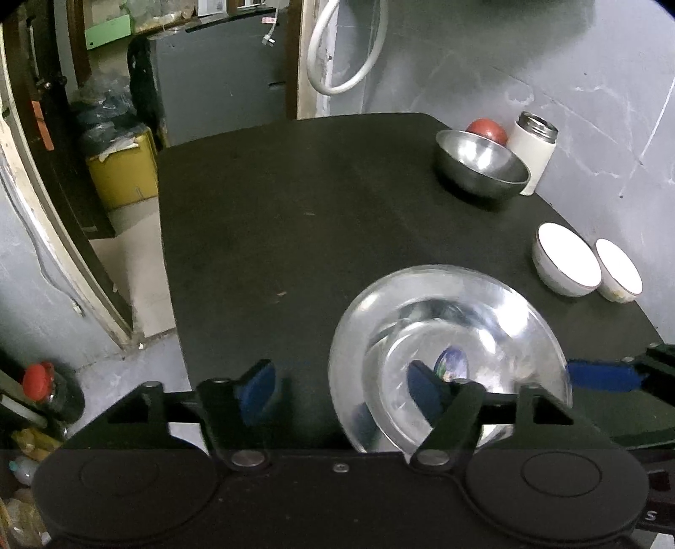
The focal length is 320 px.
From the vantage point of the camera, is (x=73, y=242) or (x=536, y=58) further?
(x=73, y=242)

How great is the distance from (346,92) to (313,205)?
54.4cm

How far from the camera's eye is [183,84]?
728mm

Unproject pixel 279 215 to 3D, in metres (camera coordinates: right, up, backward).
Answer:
(-0.061, 0.072, -0.293)

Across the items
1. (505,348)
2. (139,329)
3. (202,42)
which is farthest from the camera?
(139,329)

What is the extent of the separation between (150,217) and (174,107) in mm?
735

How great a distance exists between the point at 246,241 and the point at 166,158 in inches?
8.43

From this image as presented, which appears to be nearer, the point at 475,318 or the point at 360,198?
the point at 475,318

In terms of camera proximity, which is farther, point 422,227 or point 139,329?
point 139,329

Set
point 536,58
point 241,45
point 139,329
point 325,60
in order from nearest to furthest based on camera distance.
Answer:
point 536,58 → point 325,60 → point 241,45 → point 139,329

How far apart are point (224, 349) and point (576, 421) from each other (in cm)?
20.4

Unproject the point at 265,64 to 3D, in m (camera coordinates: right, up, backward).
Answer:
(-0.250, 0.727, -0.803)

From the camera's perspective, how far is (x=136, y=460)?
50 mm

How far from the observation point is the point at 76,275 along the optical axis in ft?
2.102

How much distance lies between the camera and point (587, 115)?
0.273 m

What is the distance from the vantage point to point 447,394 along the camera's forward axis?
103 millimetres

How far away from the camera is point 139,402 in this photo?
0.082m

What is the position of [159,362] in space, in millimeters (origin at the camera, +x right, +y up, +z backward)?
(-629, -243, -933)

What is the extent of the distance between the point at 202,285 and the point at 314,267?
93 millimetres

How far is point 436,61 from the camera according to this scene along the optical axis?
1.495 feet

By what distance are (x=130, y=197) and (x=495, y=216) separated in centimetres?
168.2

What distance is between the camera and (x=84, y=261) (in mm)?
676

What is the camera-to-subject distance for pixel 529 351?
0.615 ft
